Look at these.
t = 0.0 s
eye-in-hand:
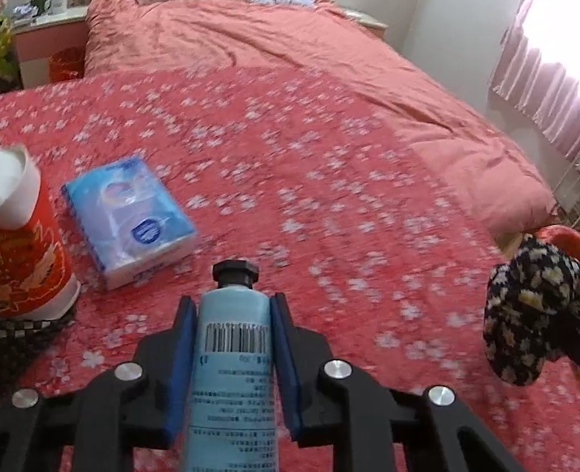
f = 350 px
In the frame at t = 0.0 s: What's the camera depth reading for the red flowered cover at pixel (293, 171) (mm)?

249

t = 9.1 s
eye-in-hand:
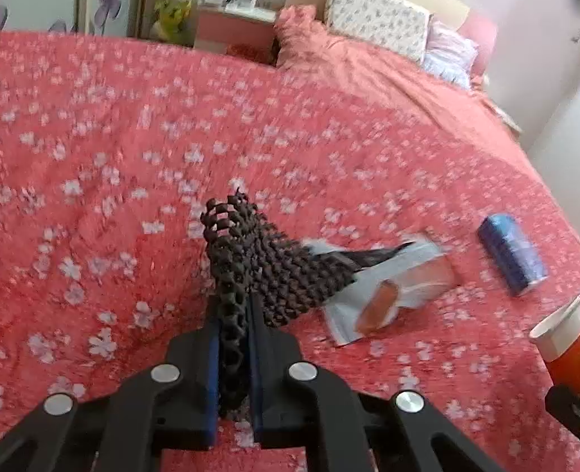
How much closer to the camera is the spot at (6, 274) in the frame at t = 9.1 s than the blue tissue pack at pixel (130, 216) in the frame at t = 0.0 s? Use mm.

46

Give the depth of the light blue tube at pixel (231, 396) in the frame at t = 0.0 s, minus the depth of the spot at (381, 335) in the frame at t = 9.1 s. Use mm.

-82

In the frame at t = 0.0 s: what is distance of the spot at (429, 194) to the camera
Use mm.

275

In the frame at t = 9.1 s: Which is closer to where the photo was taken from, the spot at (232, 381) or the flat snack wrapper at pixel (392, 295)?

spot at (232, 381)

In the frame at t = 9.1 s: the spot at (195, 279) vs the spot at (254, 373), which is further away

spot at (195, 279)

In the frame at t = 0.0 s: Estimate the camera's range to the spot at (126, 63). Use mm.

867

